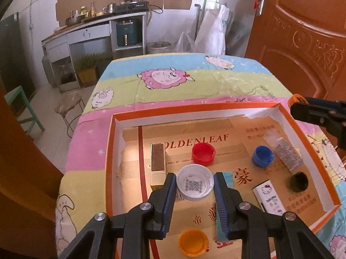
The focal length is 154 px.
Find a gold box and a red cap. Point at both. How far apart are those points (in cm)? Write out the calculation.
Gold box: at (157, 165), depth: about 16.9 cm
Red cap: at (203, 154), depth: about 20.0 cm
Gap in the image plane: about 5.5 cm
Depth gap = 20.0 - 16.9 = 3.1 cm
Straight-line distance = sqrt(gap in the image plane^2 + depth gap^2) = sqrt(5.5^2 + 3.1^2) = 6.3 cm
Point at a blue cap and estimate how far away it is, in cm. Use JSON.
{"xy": [262, 155], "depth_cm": 20.7}
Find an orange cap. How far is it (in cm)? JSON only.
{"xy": [193, 242], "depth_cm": 13.0}
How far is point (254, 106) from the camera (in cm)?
25.9
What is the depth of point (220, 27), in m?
1.06
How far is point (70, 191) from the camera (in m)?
0.14
